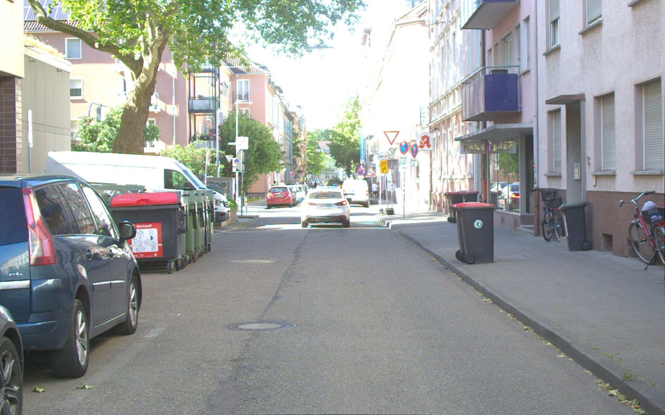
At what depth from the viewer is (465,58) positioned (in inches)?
1874

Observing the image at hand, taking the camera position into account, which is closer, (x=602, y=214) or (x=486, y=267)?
(x=486, y=267)

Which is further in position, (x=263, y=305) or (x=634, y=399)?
(x=263, y=305)

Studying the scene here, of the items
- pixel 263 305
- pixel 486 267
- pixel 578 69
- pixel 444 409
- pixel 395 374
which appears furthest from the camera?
pixel 578 69

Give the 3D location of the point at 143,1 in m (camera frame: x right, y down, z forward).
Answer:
(-6.55, -7.02, 41.57)

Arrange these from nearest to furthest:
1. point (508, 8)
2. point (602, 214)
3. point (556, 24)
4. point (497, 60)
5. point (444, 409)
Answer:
point (444, 409) < point (602, 214) < point (556, 24) < point (508, 8) < point (497, 60)

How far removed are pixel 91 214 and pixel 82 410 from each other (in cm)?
272

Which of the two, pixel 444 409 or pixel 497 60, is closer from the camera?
pixel 444 409

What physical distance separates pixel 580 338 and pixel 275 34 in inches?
1748

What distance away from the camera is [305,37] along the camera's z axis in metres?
55.7

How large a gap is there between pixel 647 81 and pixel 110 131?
46605 millimetres

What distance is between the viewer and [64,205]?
9821 mm

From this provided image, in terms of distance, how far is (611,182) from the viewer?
2172cm

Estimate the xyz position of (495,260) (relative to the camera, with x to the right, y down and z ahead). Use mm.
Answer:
(2900, 990, 20788)

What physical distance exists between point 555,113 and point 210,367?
732 inches

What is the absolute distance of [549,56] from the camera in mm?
27960

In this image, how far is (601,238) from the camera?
2266cm

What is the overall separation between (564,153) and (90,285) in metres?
19.1

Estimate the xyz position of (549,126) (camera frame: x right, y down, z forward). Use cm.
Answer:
(518, -181, 2802)

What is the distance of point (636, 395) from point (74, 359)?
4.25 metres

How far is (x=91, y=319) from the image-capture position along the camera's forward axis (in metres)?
9.60

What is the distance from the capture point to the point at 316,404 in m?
8.29

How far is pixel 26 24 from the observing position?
2471 cm
